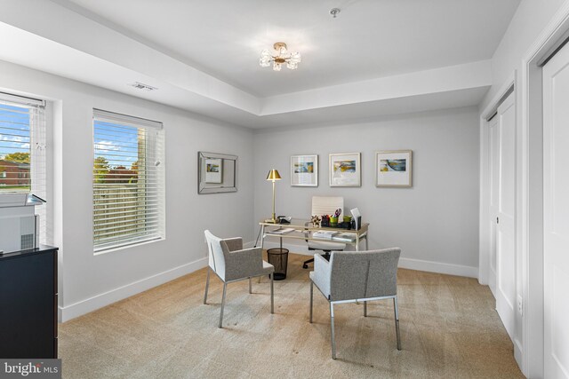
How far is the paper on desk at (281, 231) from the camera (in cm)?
378.9
